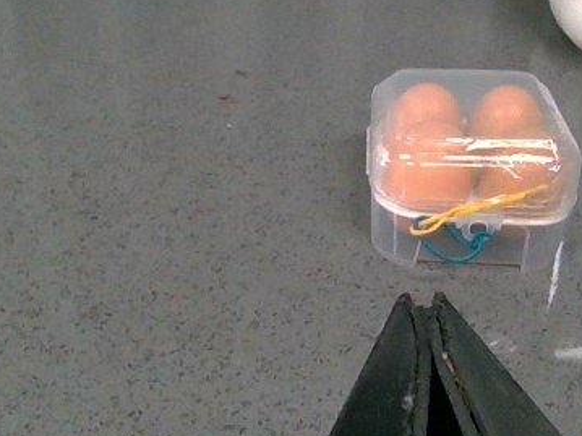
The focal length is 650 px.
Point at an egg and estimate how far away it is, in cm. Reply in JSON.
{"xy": [508, 111], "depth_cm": 33.1}
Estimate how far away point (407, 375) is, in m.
0.079
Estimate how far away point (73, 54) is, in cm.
52.1
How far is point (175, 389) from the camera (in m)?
0.247
